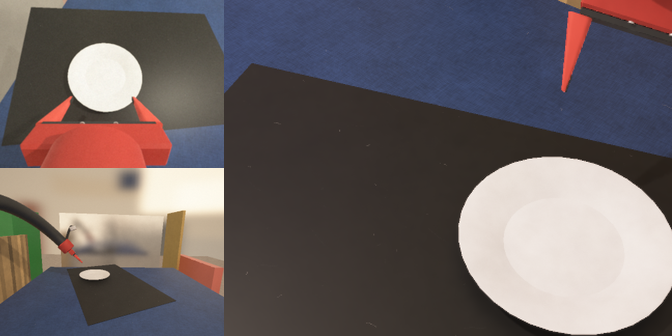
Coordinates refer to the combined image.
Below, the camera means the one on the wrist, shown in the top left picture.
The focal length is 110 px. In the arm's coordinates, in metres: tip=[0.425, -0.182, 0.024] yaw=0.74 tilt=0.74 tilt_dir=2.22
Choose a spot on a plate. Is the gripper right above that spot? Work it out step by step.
Plate: pixel (104, 77)
Where the gripper would land, going straight down: (100, 105)
Offset right in the picture ~ 0.009 m
Offset up in the picture ~ 0.076 m
Picture right, in the arm's axes = (cos(yaw), sin(yaw)) = (cos(0.74), sin(0.74)) = (0.738, 0.674)
Picture up, in the arm's axes = (-sin(yaw), cos(yaw)) = (-0.674, 0.738)
Move = offset right * picture right + offset up * picture up = 0.009 * (0.738, 0.674) + 0.076 * (-0.674, 0.738) = (-0.045, 0.062) m
Target = tip + move = (0.425, -0.182) + (-0.045, 0.062) = (0.380, -0.120) m
Distance to move = sqrt((-0.045)**2 + 0.062**2) = 0.077 m
Lined up (within 0.02 m)? 0.077 >= 0.02, so no
